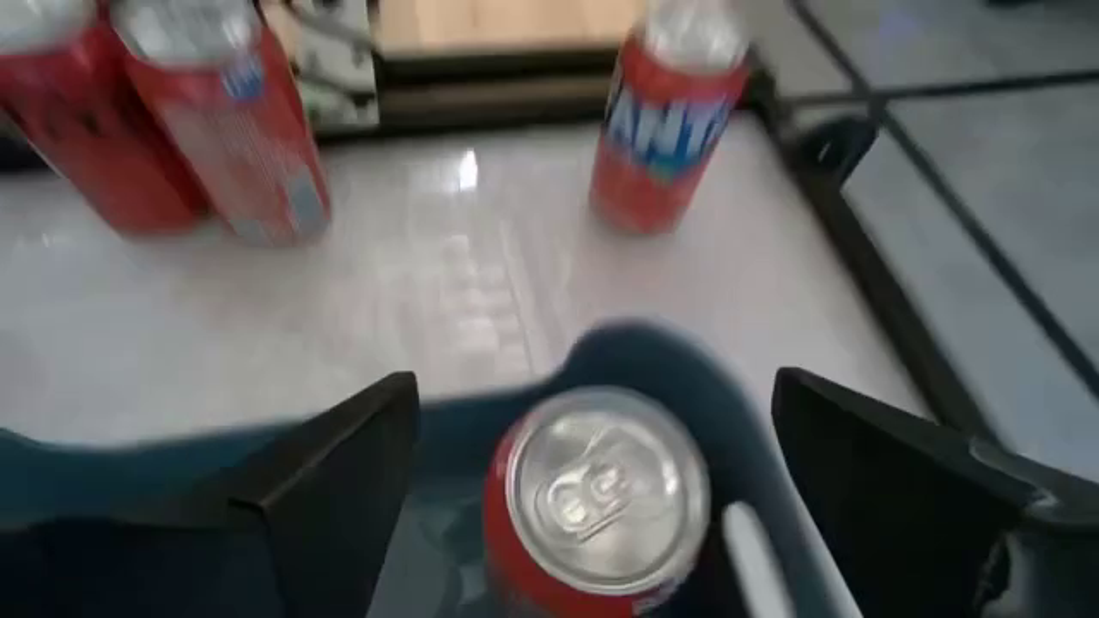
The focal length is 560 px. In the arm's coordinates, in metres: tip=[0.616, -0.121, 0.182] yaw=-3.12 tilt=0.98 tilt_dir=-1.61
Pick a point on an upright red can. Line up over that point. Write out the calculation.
Upright red can: at (598, 498)
Spot straight below the gripper: (571, 490)
Error right in the image ≈ 0.008 m
Error up in the image ≈ -0.002 m
Image right, in the arm's axes = (cos(yaw), sin(yaw)) = (cos(-3.12), sin(-3.12)) = (-1.000, -0.022)
Image up, in the arm's axes = (-sin(yaw), cos(yaw)) = (0.022, -1.000)
Move = error right × image right + error up × image up = 0.008 × (-1.000, -0.022) + (-0.002) × (0.022, -1.000) = (-0.008, 0.002) m
New position = tip + move = (0.616, -0.121) + (-0.008, 0.002) = (0.608, -0.119) m
Length of the move = √((-0.008)² + 0.002²) = 0.008 m
Lined up before moving (within 0.02 m)? 0.008 < 0.02, so yes
